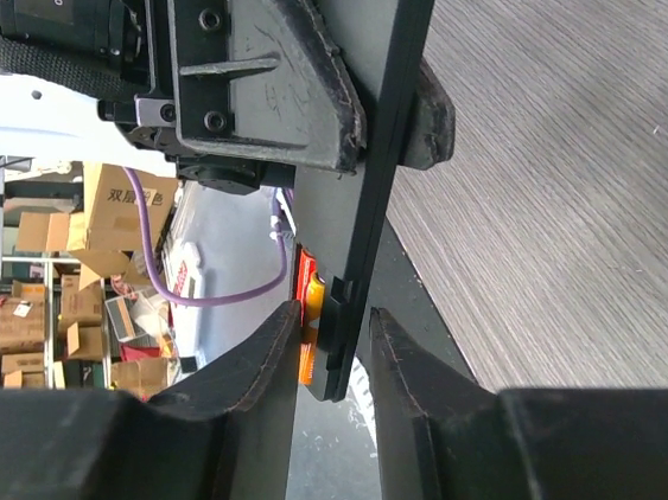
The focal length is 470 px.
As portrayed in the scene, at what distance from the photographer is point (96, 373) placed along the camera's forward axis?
3460mm

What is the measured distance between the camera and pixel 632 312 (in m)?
0.23

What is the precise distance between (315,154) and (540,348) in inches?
8.77

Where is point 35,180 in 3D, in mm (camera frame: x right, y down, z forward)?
(-796, -185, 1244)

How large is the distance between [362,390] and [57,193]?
1.20m

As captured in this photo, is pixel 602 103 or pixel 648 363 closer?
pixel 648 363

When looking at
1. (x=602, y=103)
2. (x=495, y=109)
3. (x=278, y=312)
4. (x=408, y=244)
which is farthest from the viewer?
(x=408, y=244)

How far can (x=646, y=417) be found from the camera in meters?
0.03

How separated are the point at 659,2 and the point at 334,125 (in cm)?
22.6

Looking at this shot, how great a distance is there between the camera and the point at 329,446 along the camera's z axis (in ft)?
1.46

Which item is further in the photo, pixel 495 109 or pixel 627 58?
pixel 495 109

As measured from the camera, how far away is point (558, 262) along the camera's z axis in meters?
0.26

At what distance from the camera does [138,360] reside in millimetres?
2915

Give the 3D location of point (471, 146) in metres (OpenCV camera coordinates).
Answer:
(0.094, -0.071, 0.317)

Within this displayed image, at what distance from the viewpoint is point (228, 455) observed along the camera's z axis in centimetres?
5.4

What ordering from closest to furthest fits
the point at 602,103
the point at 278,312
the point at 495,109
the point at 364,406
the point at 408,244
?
the point at 278,312
the point at 602,103
the point at 495,109
the point at 408,244
the point at 364,406

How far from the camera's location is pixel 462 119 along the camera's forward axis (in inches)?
12.80

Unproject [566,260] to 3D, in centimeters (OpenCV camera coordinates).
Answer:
(13.1, 0.6, 25.8)

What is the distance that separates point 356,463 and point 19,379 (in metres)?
3.62

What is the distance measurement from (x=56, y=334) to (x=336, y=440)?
12.088 feet

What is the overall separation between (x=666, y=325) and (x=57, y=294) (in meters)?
4.15

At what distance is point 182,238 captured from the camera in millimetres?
883

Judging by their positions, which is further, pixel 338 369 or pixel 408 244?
pixel 408 244
